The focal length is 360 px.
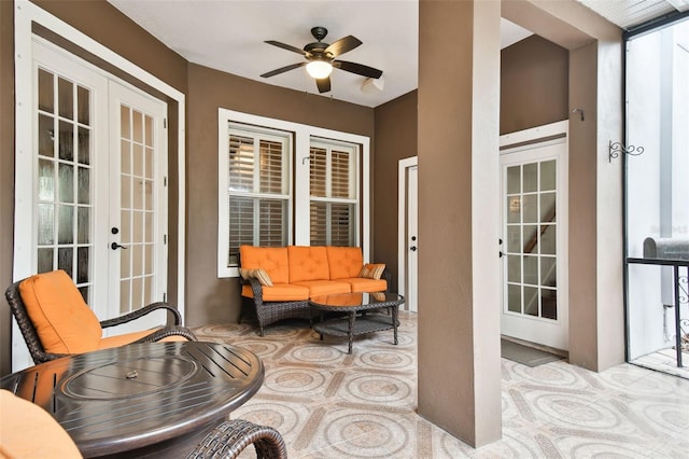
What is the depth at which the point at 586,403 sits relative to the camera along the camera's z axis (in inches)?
93.0

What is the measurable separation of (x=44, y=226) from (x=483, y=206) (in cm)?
299

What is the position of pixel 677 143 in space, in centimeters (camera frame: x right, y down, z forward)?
(311, -80, 337)

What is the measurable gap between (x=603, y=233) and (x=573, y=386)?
1236 mm

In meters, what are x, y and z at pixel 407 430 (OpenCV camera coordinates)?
(0.36, 1.13, 2.04)

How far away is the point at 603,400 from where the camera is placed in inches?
94.8

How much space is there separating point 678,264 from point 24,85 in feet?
15.6

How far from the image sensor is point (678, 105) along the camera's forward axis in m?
3.37

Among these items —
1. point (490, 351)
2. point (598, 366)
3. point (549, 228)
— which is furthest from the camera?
point (549, 228)

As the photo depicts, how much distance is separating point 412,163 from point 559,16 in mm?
2562

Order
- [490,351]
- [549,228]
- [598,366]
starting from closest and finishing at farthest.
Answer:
[490,351] → [598,366] → [549,228]

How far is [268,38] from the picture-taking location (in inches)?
145

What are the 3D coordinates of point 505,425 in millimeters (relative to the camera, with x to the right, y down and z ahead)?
(937, 1137, 2104)

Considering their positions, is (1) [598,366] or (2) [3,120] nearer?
(2) [3,120]

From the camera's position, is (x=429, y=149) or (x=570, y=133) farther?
(x=570, y=133)

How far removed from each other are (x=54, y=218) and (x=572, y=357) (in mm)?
4267

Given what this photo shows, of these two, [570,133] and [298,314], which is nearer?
[570,133]

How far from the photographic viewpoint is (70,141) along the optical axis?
283 centimetres

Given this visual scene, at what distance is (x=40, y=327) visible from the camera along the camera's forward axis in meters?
1.76

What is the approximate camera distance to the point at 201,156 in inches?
170

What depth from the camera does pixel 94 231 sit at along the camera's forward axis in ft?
10.1

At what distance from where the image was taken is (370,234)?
5715 mm

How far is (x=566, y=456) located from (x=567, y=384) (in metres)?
1.02
